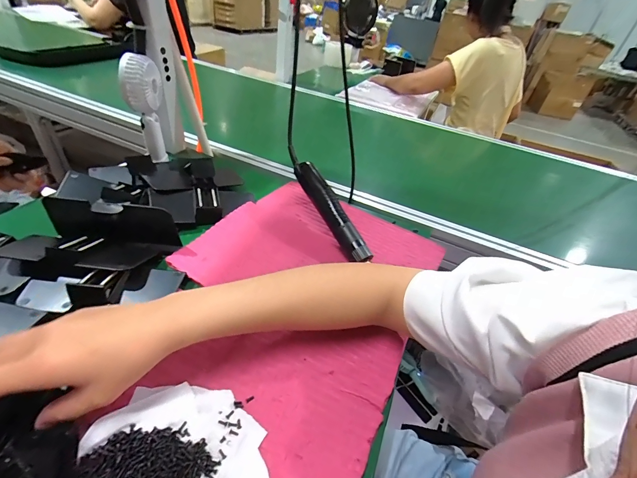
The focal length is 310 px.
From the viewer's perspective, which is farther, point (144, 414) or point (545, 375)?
point (144, 414)

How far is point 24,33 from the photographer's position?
60.34 inches

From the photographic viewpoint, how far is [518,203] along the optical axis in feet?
4.068

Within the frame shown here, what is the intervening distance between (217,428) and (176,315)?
0.108 meters

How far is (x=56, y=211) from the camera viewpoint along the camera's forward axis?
0.394 m

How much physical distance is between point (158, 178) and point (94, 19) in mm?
1620

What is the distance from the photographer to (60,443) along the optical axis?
223 mm

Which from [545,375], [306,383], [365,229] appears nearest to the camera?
[545,375]

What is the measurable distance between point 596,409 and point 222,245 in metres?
0.410

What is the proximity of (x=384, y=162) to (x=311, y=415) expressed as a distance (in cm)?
113.6

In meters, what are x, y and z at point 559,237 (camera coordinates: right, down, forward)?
(1.063, -0.006, 1.361)

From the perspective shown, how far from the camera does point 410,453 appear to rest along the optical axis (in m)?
0.459

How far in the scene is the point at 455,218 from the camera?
1.308 metres

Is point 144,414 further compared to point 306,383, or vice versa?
point 306,383

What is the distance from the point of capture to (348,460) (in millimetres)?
268

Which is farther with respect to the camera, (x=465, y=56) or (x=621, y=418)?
(x=465, y=56)

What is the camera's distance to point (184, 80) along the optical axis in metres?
0.607

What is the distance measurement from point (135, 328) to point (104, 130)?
807mm

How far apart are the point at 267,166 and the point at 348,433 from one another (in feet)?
1.769

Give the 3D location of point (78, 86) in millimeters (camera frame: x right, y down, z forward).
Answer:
(-837, -532, 1074)

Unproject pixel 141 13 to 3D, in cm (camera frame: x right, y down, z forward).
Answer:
(-29.0, -37.1, 50.6)

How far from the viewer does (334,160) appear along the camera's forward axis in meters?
1.457

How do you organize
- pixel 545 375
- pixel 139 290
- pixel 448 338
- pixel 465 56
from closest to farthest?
pixel 545 375 < pixel 448 338 < pixel 139 290 < pixel 465 56
